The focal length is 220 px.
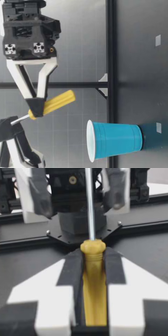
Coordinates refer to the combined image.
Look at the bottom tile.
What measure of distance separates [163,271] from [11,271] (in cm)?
33.5

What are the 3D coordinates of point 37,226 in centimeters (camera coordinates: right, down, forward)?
(-14.0, -7.7, 68.3)

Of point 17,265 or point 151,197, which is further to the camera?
point 151,197

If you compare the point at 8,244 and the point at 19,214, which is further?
the point at 19,214

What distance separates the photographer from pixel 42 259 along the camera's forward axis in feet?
1.754

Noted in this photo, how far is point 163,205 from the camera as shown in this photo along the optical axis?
710 millimetres

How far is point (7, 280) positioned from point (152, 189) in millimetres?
572

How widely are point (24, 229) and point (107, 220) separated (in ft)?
0.823

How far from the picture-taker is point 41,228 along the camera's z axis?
0.670m

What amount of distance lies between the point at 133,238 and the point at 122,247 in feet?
0.171

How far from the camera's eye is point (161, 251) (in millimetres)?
512

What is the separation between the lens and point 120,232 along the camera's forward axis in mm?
596

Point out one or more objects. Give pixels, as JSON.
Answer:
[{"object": "handle", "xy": [93, 286]}]

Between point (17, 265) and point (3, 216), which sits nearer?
point (17, 265)

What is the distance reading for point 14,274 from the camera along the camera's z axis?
50.1cm

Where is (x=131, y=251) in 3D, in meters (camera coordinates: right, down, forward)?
(0.113, -0.002, 0.527)

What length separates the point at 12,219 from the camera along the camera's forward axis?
74.2 centimetres

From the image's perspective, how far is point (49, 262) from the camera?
521mm
